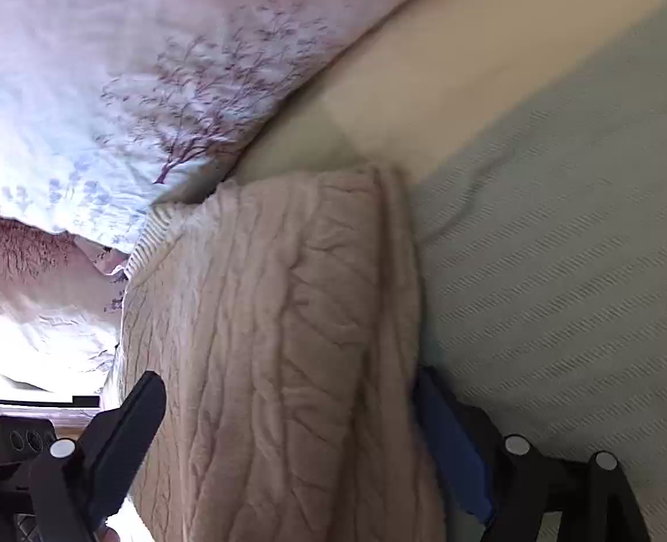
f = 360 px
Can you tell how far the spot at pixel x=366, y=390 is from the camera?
It's about 113 mm away.
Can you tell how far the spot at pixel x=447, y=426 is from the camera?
It's about 93 mm away.
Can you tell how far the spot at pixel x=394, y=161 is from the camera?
It's about 141 mm away.
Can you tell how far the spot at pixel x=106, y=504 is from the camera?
It's about 59 mm away.
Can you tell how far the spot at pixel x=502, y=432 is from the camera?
It's about 99 mm away.
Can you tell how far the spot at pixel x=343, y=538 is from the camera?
It's about 91 mm away.
